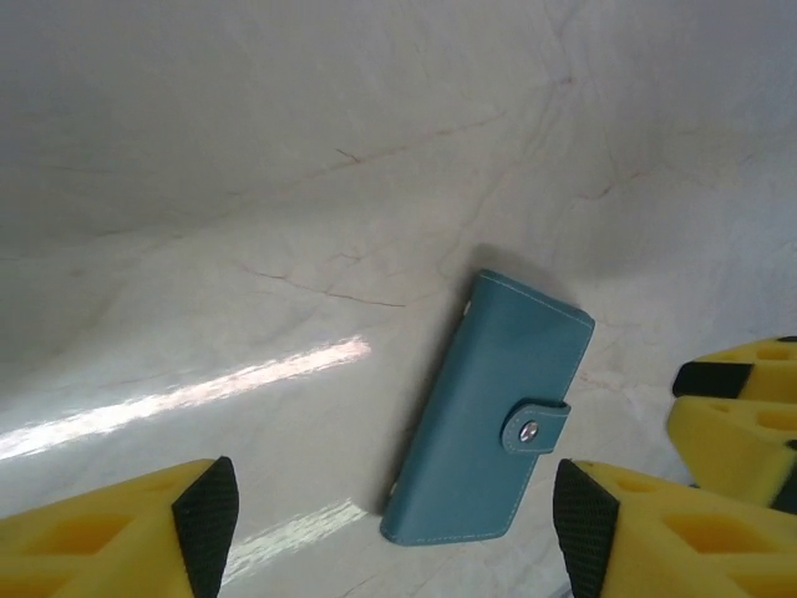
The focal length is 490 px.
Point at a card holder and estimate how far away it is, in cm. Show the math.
Pixel: (496, 411)
Opposite edges: (445, 542), (542, 294)
Size in pixels = sqrt((542 - 445)^2 + (542 - 294)^2) = 266 px
Real size: about 10.4 cm
Distance = focal length * real size / size in pixels = 490 * 10.4 / 266 = 19.2 cm
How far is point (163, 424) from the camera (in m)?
0.130
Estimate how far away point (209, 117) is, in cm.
11.6
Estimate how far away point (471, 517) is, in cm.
19.6
